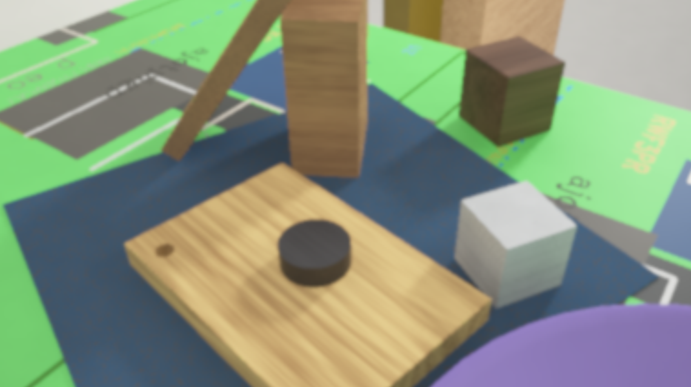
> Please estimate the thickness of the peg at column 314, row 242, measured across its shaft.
35 millimetres
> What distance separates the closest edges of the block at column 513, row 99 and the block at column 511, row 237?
90 millimetres
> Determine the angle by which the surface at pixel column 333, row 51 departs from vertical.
0 deg
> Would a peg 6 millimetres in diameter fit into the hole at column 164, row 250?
yes
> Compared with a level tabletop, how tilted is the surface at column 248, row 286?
0 deg
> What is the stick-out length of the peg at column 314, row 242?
13 millimetres
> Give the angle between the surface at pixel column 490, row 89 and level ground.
90 deg
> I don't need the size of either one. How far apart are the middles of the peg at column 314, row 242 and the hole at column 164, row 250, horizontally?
76 millimetres
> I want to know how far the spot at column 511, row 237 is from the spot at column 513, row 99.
139 millimetres
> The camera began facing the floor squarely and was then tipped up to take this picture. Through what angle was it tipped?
52 deg
